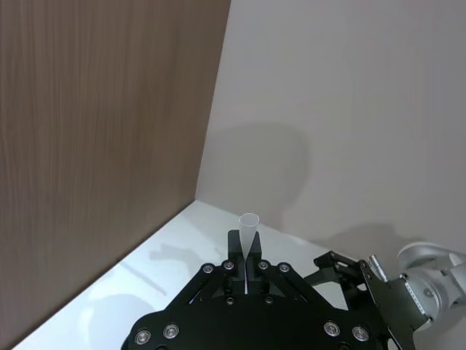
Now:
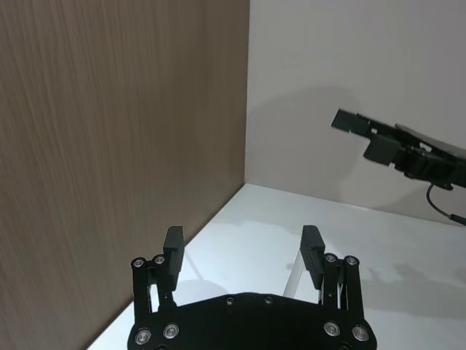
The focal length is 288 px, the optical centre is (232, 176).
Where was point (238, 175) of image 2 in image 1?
[189, 191]
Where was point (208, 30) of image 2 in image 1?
[182, 53]
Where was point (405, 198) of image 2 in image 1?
[338, 235]
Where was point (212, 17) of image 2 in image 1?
[188, 41]
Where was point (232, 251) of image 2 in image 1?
[171, 266]
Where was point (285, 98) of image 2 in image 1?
[246, 126]
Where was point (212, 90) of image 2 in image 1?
[177, 108]
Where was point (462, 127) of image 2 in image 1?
[392, 181]
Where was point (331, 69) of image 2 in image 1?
[291, 108]
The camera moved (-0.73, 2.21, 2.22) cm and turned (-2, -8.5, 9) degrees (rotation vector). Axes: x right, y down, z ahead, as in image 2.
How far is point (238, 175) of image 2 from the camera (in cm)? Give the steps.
In image 1: (189, 191)
Lens distortion: small
Without the rotation = (189, 191) rotated by (2, 8.5, -9) degrees = (234, 184)
Shift in y = 184 - 175 = 9 px, too small to triangulate
Depth by eye ≈ 74.3 cm
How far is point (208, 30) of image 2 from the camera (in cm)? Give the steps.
In image 1: (182, 53)
Lens distortion: small
Without the rotation = (182, 53) rotated by (2, 8.5, -9) degrees = (205, 50)
Shift in y = 50 - 30 = 20 px
Pixels from centre = 50 - 176 = -126 px
Depth = (focal length · move down - pixels from centre · move ahead) / shift = (288 · 2.21 - (-126) · 2.22) / 20 = (636.48 - (-279.72)) / 20 = 916.2 / 20 = 45.8 cm
